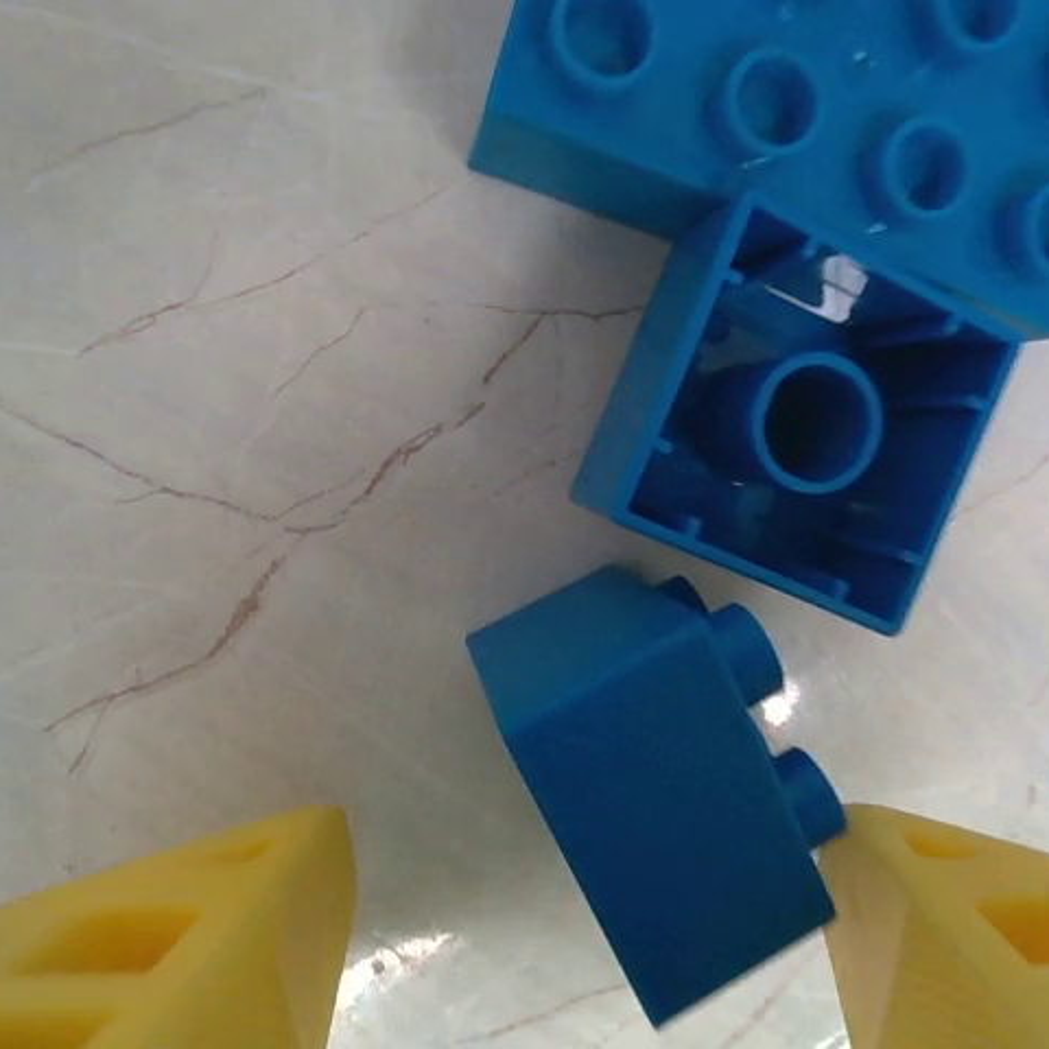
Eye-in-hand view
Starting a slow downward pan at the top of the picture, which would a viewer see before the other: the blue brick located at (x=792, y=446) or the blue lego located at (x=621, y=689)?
the blue brick

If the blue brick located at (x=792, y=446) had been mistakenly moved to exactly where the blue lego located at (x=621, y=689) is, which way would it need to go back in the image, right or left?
right

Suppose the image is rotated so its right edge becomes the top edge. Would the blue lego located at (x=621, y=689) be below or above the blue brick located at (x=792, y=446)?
below

